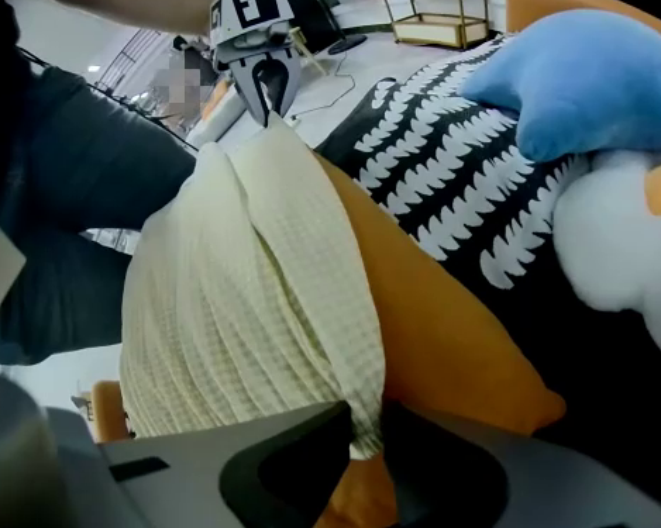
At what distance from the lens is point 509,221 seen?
178mm

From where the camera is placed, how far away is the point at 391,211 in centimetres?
26.1

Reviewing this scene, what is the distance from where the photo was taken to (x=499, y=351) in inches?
4.47

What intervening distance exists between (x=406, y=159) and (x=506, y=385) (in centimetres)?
28.8

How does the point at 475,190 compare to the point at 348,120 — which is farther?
the point at 348,120

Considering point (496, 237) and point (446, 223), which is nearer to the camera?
point (496, 237)

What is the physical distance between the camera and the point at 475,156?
0.22 m

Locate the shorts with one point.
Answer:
[248,310]

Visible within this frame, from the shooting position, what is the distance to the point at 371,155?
0.31 m

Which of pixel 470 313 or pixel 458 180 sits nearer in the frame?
pixel 470 313

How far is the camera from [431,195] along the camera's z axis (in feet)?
0.78

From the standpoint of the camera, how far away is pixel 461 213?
21.0 centimetres

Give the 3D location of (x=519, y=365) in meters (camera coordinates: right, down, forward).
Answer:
(0.140, 0.074, 0.108)

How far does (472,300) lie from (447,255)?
8.0cm

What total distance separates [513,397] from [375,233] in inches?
6.75

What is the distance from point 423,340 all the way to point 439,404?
0.153ft

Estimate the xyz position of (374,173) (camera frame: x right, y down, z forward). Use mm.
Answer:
(59, -132, 296)

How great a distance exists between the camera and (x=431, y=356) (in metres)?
0.12
